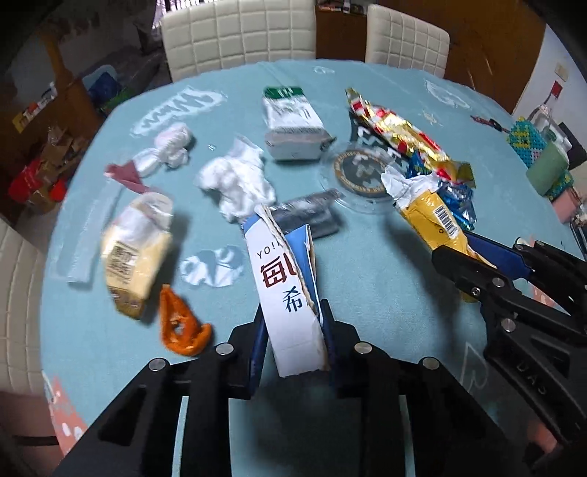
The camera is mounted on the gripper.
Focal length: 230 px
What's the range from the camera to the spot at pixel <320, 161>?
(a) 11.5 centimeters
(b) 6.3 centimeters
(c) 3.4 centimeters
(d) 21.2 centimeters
d
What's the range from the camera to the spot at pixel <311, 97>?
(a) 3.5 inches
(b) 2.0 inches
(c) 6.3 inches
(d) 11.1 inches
d
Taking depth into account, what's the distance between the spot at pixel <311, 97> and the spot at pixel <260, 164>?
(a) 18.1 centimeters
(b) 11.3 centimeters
a
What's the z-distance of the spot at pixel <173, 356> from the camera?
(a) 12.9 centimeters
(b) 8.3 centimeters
a
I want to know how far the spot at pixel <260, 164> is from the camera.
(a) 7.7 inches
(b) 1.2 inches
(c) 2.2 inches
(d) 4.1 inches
a
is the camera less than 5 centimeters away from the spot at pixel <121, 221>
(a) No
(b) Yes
a
